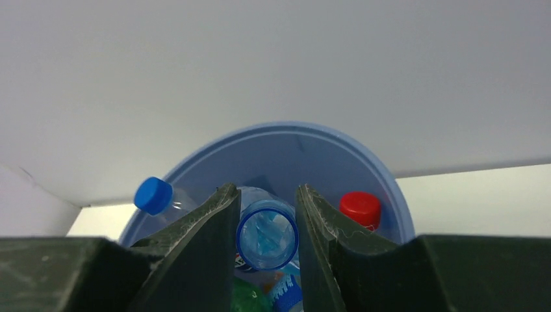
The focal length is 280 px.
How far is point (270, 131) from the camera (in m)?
0.288
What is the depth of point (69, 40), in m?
0.372
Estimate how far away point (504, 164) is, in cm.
44.0
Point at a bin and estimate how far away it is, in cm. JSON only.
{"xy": [392, 192], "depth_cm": 19.4}
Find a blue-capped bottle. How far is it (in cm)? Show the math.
Position in the image: (154, 195)
Opposite edges: (156, 216), (173, 187)
Size in pixels = sqrt((173 - 156)^2 + (216 - 187)^2) = 34 px
Real size: about 2.9 cm
Distance from the camera = focal length * real size / size in pixels = 280 * 2.9 / 34 = 23.9 cm
